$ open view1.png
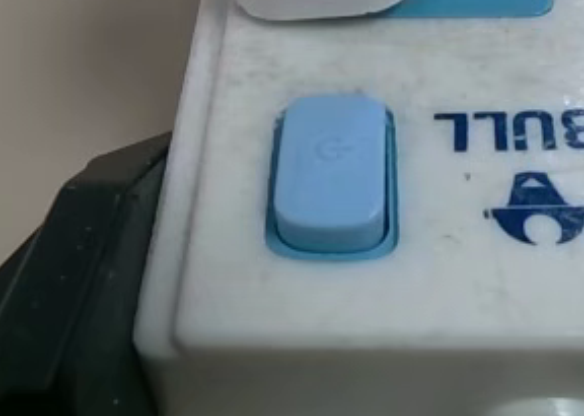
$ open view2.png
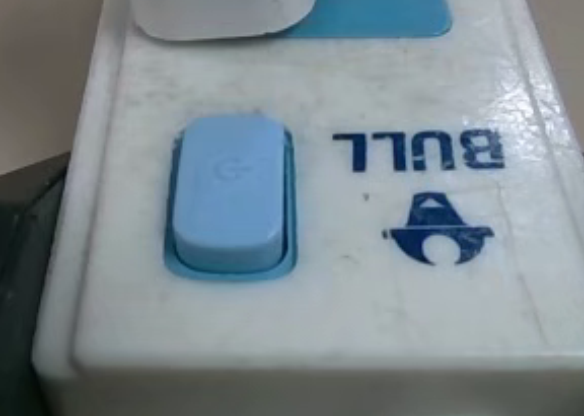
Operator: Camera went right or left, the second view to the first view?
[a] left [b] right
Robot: a
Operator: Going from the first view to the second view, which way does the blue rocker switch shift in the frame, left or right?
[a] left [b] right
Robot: a
